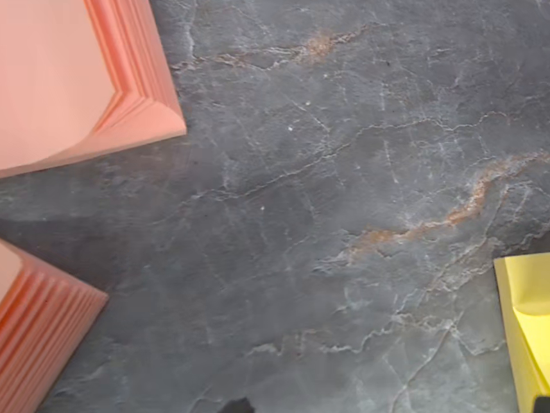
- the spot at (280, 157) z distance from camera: 8 inches
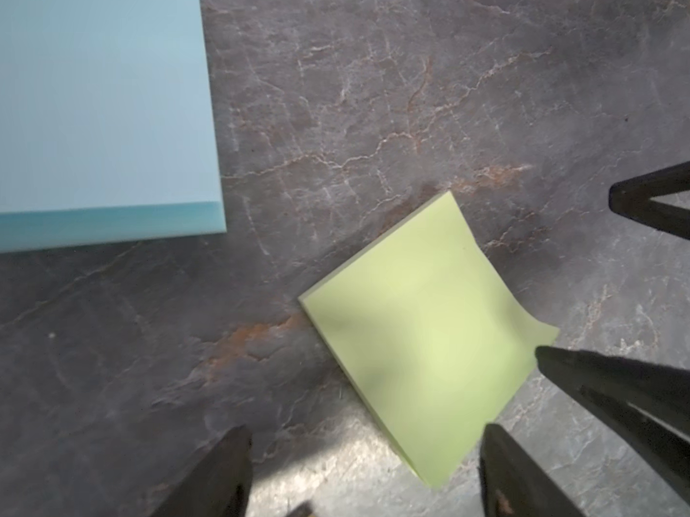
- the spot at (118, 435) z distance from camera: 4 inches
